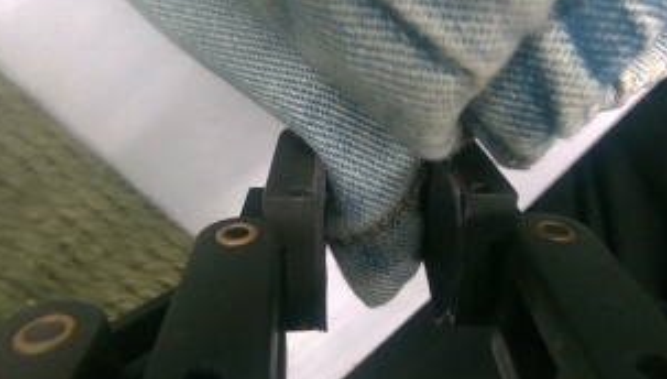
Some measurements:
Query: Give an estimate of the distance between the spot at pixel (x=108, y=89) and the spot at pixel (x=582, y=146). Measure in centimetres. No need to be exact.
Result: 19 cm
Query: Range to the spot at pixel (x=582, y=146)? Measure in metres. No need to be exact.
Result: 0.19 m
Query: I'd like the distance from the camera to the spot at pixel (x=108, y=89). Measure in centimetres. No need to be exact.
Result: 18 cm
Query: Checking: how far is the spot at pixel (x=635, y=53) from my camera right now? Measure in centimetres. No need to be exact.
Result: 7 cm
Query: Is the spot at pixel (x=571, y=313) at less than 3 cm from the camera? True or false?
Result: False
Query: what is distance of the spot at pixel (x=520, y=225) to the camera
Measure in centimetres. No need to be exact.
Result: 8 cm
